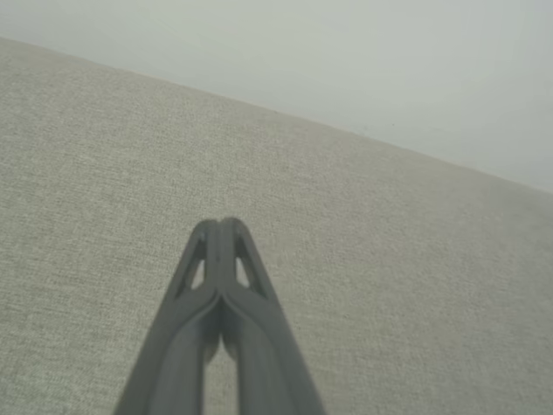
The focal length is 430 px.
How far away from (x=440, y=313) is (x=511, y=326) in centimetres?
5.5

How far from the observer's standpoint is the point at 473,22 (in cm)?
59.4

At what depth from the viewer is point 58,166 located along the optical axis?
0.864 ft

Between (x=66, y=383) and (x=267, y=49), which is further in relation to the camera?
(x=267, y=49)

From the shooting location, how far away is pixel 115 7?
21.50 inches

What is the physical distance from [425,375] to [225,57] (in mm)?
491

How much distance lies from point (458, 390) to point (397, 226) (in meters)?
0.132

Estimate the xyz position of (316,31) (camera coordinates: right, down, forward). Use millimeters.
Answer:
(53, -240, 585)

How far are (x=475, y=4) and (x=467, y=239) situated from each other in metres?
0.378

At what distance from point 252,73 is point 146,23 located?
0.529ft

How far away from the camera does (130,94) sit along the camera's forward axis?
0.386m

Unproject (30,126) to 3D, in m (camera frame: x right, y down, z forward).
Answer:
(-0.173, -0.058, 0.286)

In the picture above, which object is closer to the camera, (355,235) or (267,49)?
(355,235)

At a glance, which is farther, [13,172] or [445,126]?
[445,126]

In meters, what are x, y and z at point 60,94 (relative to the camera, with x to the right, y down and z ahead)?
(-0.179, -0.094, 0.340)

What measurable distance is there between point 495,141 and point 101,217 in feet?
2.152

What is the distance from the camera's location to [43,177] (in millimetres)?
251

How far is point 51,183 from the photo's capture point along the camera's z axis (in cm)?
25.0

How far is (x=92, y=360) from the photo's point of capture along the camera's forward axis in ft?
0.595

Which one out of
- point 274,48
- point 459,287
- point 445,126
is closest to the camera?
point 459,287

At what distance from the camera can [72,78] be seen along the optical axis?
37.7 cm

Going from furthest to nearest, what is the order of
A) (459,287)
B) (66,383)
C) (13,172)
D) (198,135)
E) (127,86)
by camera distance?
(127,86) → (198,135) → (459,287) → (13,172) → (66,383)

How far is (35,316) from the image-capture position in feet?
0.609
